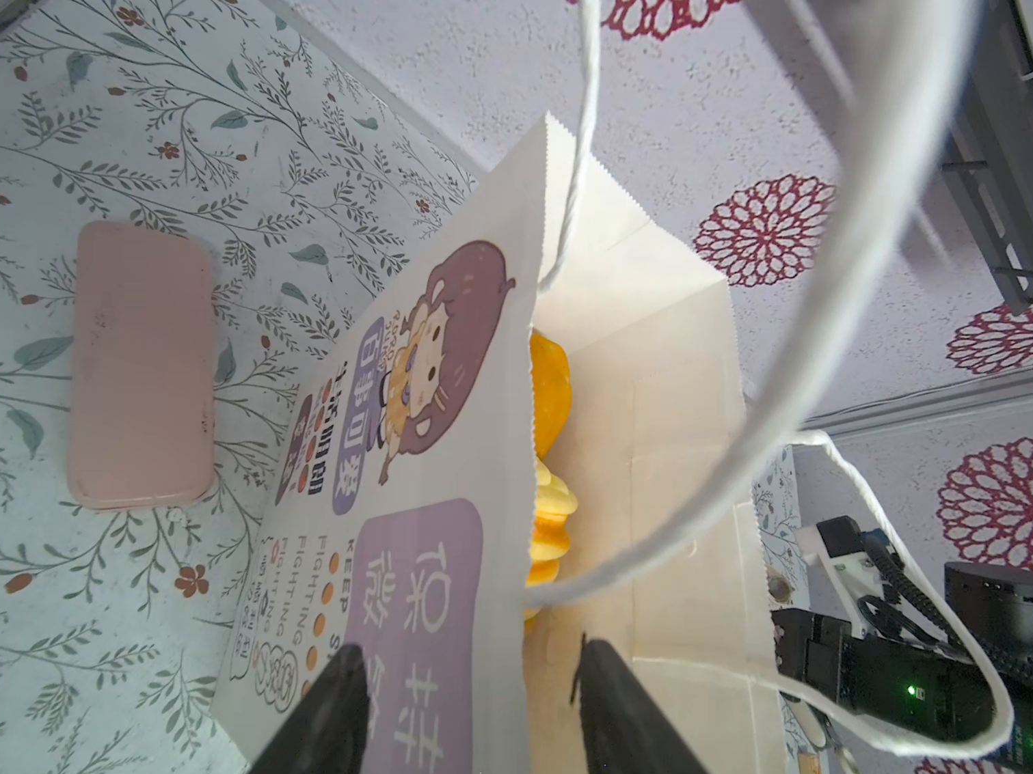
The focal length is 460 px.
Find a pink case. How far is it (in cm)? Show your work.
Pixel: (142, 360)
Edge pixels: (140, 228), (140, 506)
Span in pixels = 506 − 228 = 278 px
Actual span ≈ 16.3 cm
Depth = focal length × actual span / span in pixels = 460 × 16.3 / 278 = 27.0 cm
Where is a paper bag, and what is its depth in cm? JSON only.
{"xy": [388, 565], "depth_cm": 14.3}
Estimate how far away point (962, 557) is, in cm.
69.0
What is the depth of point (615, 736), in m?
0.072
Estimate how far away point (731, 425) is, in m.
0.179
